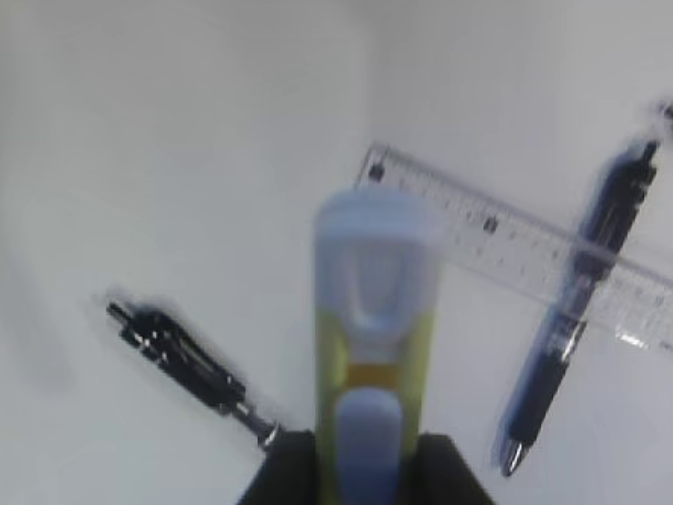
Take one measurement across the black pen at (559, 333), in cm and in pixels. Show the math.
Physical size ~ 13.8 cm
Opposite edges: (501, 463), (639, 157)
Size in the image = sqrt((639 - 501)**2 + (463 - 157)**2) = 336 px
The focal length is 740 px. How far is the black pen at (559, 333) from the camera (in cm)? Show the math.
Depth = focal length * physical size / size in the image = 740 * 13.8 / 336 = 30.4 cm
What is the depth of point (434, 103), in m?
0.281
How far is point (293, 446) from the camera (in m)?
0.113
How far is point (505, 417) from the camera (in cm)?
31.6
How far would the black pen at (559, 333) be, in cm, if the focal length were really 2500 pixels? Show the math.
Depth = focal length * physical size / size in the image = 2500 * 13.8 / 336 = 102.7 cm
